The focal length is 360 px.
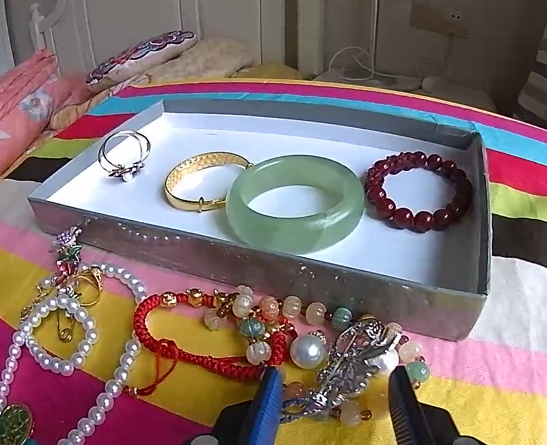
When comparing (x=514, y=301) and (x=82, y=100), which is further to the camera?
(x=82, y=100)

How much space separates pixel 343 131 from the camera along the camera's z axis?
0.911ft

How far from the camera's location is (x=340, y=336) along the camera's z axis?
132 mm

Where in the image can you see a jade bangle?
(295,203)

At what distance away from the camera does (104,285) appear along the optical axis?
186mm

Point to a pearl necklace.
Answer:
(60,337)

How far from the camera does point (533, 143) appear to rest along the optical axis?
0.295 metres

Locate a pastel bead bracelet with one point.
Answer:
[263,313]

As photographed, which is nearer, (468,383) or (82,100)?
(468,383)

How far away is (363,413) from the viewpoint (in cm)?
11.4

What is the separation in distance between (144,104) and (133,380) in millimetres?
405

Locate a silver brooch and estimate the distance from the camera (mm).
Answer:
[350,366], 122 mm

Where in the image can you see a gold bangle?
(199, 180)

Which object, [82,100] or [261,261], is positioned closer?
[261,261]

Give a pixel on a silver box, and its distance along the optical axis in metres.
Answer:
[275, 267], 0.148 metres

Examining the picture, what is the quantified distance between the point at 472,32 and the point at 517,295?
1.015 metres

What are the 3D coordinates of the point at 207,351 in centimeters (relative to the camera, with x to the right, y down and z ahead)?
(-3.0, 5.4, 14.6)

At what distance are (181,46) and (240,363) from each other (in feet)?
3.590

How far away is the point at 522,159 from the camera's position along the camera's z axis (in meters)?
0.266

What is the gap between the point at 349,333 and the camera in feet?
0.437

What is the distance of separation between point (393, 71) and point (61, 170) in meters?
1.022

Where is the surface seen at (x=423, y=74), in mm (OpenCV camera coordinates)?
(433, -478, 974)

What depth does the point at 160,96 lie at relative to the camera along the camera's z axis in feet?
1.525
